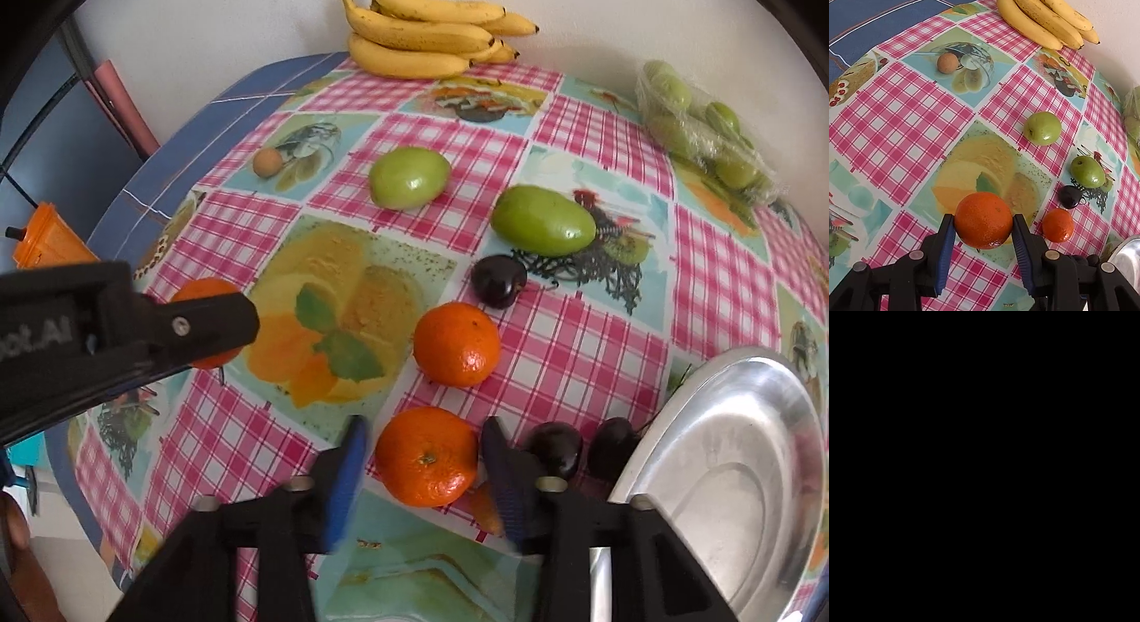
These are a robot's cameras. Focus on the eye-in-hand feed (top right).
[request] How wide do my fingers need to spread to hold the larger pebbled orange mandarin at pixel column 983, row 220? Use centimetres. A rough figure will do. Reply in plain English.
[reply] Edge to edge, the larger pebbled orange mandarin at pixel column 983, row 220 spans 4 cm.
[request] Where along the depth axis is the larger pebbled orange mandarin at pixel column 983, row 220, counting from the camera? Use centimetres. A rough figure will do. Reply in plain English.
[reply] Relative to the camera, the larger pebbled orange mandarin at pixel column 983, row 220 sits at a depth of 10 cm.
